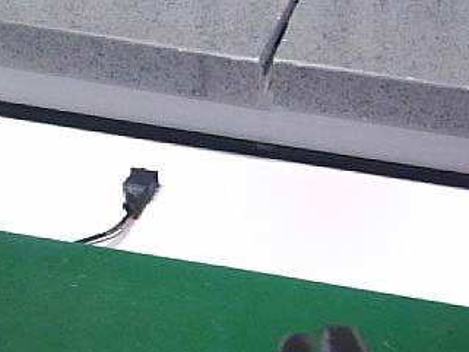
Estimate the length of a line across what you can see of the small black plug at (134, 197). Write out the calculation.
Actual size ≈ 3.5 cm
Edge pixels: (127, 212), (148, 171)
Apparent size = √((148 - 127)² + (212 - 171)²) = 46 px
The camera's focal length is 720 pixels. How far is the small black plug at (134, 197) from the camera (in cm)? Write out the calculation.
Depth = focal length · actual size / apparent size = 720 · 3.5 / 46 = 54.8 cm
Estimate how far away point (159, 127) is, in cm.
57.3
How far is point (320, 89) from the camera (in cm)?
50.1
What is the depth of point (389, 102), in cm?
49.8
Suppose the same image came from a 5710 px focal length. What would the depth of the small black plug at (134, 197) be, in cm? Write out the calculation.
Depth = focal length · actual size / apparent size = 5710 · 3.5 / 46 = 434.5 cm
